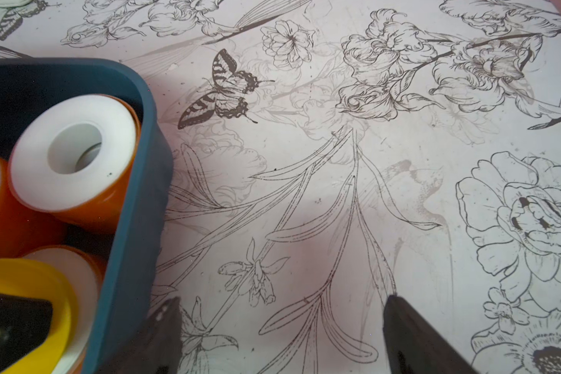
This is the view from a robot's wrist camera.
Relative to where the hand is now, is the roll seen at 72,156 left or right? Left
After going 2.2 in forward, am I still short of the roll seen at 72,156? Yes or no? Yes
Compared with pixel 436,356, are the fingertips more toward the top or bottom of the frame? Top
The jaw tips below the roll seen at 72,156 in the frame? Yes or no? Yes
